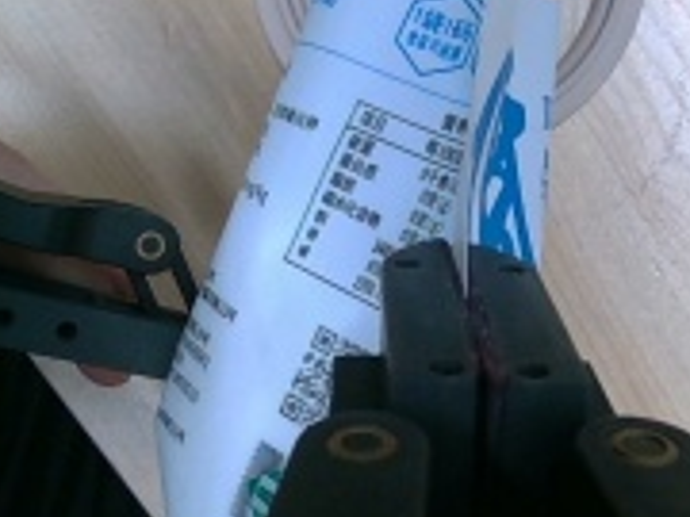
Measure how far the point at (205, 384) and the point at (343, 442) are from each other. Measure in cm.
approx. 7.7 centimetres

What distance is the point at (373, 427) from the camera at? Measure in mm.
approx. 76 millimetres

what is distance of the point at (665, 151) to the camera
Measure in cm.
approx. 25.5 centimetres

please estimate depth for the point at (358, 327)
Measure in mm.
approx. 140 millimetres

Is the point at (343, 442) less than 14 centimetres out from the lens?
yes

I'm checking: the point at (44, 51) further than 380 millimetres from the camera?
no

